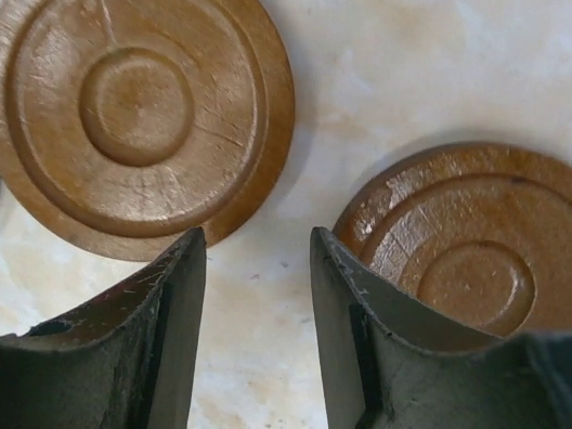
Question: The dark walnut-brown coaster at (x=481, y=225): nearer than 4 cm to the end effector's fingertips? Answer yes or no.
Answer: No

